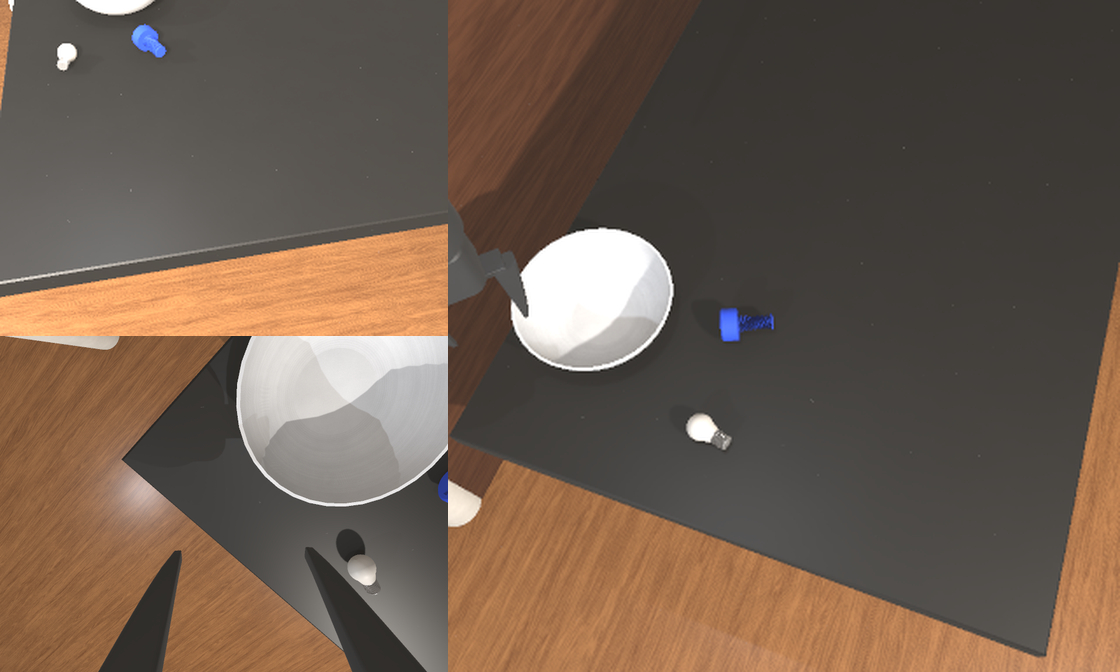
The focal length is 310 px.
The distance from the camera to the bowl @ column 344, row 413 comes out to twenty-nine centimetres.
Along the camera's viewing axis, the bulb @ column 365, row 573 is thirty-four centimetres out.
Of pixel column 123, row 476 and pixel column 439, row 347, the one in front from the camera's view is pixel column 439, row 347.
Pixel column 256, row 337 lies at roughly twenty-three centimetres from the camera.
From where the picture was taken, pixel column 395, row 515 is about thirty-four centimetres away.
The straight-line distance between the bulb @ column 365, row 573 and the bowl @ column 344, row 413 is seventeen centimetres.
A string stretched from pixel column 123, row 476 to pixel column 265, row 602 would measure sixty-eight centimetres.
